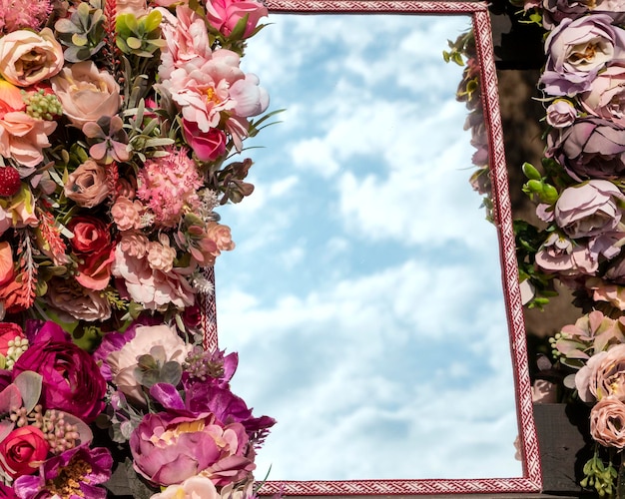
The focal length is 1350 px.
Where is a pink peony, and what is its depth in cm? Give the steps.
Pixel: (144, 347)
Endpoints: (113, 380), (175, 331)
Span in the image = √((175 - 113)² + (380 - 331)²) = 79 px
Real span ≈ 7.5 cm
Depth = focal length · real span / span in the image = 1350 · 7.5 / 79 = 128.2 cm
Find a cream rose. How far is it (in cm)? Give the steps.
Pixel: (86, 93)
Endpoints: (54, 77), (118, 109)
Span in the image = √((118 - 54)² + (109 - 77)²) = 72 px
Real span ≈ 6.7 cm
Depth = focal length · real span / span in the image = 1350 · 6.7 / 72 = 125.6 cm
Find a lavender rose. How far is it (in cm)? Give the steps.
Pixel: (189, 448)
Endpoints: (130, 445), (248, 451)
Span in the image = √((248 - 130)² + (451 - 445)²) = 118 px
Real span ≈ 10.6 cm
Depth = focal length · real span / span in the image = 1350 · 10.6 / 118 = 121.3 cm
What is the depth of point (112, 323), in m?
1.33
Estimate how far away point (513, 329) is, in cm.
141.4
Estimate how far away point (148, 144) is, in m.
1.28
